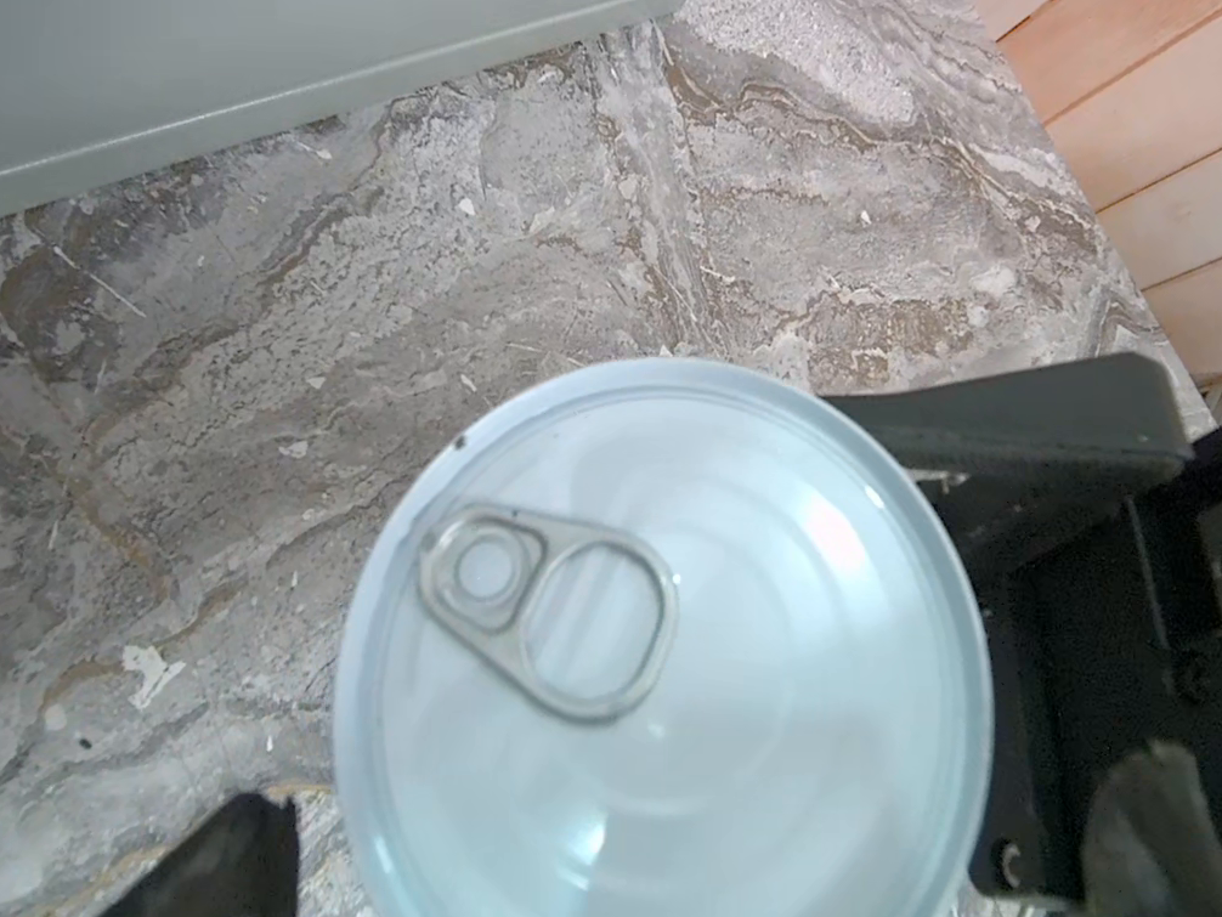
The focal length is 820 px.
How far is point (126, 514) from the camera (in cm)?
20.4
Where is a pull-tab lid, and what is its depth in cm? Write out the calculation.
Position in the image: (660, 694)
Endpoints: (335, 706), (990, 717)
Apparent size = √((990 − 335)² + (717 − 706)²) = 655 px
True size ≈ 7.5 cm
Distance = focal length × true size / apparent size = 820 × 7.5 / 655 = 9.4 cm
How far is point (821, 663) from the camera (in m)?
0.098
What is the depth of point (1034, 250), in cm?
46.4
